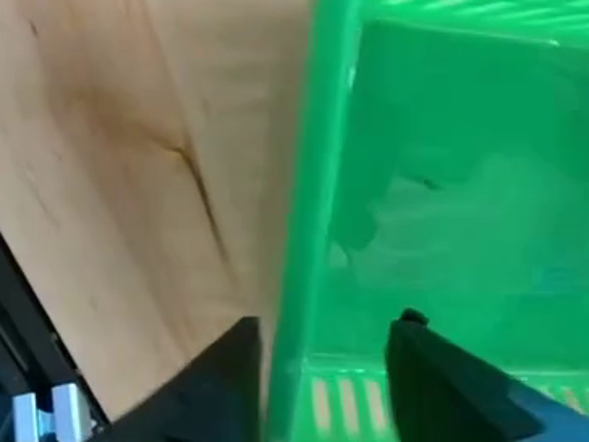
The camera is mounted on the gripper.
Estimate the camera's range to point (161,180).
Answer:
Roughly 11.7 centimeters
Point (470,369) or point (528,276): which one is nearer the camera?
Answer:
Point (470,369)
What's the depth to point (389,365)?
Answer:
Roughly 10.0 centimeters
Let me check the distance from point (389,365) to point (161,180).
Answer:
Roughly 6.2 centimeters
